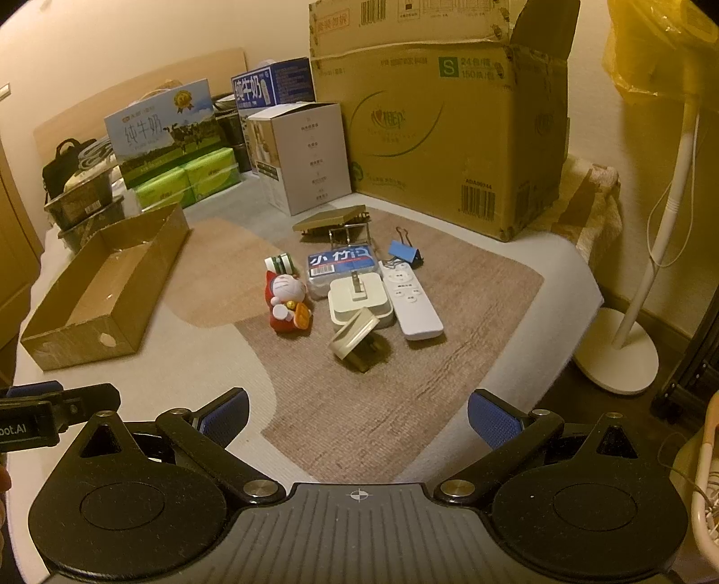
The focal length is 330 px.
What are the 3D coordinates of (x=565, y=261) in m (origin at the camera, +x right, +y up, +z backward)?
(0.284, 0.068, -0.396)

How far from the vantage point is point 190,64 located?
1.357m

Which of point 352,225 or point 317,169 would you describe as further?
point 317,169

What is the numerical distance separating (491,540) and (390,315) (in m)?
0.302

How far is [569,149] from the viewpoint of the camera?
29.53 inches

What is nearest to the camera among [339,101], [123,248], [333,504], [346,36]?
[333,504]

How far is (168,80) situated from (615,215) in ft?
6.652

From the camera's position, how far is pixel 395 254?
0.423 m

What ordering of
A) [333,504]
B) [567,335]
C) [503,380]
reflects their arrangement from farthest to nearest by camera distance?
1. [567,335]
2. [503,380]
3. [333,504]

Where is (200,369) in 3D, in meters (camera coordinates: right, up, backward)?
(-0.169, -0.063, -0.329)

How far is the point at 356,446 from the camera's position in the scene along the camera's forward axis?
25.0 centimetres

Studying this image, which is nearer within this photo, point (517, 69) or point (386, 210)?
point (517, 69)

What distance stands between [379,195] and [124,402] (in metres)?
0.517

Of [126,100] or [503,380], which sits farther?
[126,100]

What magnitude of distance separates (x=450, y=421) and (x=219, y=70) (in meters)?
2.153

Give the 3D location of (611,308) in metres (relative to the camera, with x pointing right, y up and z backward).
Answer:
(0.849, 0.008, -0.893)

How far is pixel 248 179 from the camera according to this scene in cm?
79.4

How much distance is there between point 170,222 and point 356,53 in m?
0.423

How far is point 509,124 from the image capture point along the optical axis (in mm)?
332

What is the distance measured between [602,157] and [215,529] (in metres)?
1.064

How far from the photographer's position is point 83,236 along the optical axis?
1.999 feet

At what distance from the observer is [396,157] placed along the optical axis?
1.644ft

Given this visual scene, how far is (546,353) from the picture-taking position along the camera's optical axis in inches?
12.88
